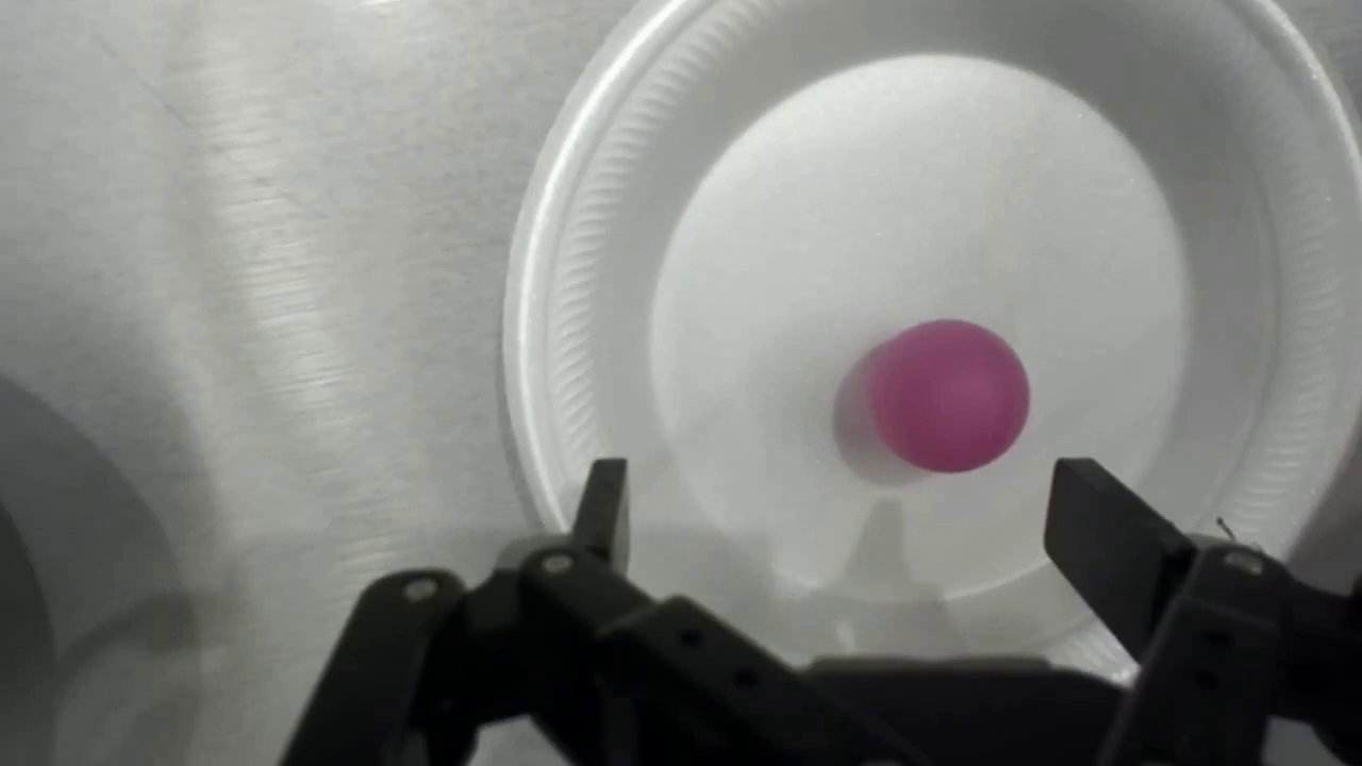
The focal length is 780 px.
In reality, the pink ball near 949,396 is 3.8 cm wide.
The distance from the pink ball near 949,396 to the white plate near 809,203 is 6.3 cm.
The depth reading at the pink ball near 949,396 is 18.0 cm.
